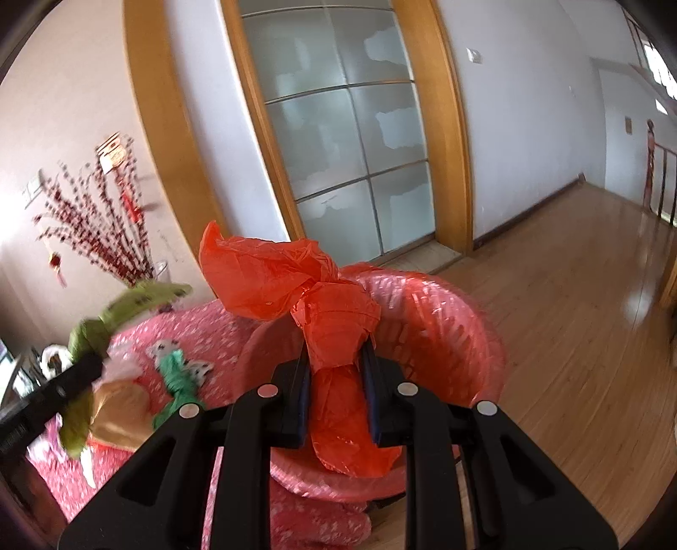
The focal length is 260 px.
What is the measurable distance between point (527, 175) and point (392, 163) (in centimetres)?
114.7

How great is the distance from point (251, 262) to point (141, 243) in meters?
0.649

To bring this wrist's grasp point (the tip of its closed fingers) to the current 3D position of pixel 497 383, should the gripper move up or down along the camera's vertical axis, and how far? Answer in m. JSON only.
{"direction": "down", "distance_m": 0.055}

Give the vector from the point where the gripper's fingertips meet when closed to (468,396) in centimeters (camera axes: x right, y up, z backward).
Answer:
(14.7, -10.2, -11.9)

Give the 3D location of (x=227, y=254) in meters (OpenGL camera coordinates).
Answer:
(-0.047, 0.009, -0.104)

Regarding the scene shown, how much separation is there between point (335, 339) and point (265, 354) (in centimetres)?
23.2

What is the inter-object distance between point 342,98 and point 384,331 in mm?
1191

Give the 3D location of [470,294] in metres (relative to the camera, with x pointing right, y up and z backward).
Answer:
(0.690, -0.098, -1.233)

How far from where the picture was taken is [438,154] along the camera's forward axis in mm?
1314

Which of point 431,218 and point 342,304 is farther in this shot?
point 431,218

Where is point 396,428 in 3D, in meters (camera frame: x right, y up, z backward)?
(0.017, -0.044, -0.064)

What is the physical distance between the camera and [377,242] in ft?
5.116

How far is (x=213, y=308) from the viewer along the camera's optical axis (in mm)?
407

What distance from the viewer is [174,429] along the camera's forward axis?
5.4cm

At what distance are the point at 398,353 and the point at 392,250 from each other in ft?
4.197

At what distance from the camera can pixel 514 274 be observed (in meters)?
1.248

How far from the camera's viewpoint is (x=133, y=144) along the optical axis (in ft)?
1.943

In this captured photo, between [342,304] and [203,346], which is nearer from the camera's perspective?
[342,304]

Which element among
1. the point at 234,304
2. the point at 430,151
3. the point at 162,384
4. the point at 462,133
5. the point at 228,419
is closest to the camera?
the point at 228,419

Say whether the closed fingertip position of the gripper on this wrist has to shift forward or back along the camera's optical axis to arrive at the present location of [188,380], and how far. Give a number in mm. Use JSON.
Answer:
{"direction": "forward", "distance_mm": 130}

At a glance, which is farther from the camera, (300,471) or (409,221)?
(409,221)

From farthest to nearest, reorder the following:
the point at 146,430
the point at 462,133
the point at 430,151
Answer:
the point at 430,151 → the point at 462,133 → the point at 146,430

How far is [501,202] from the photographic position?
4.800 feet

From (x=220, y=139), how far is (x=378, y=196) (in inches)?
36.66

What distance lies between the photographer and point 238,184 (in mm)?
824

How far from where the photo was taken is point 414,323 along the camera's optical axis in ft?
1.152

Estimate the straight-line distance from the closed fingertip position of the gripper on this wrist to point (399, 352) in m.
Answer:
0.307
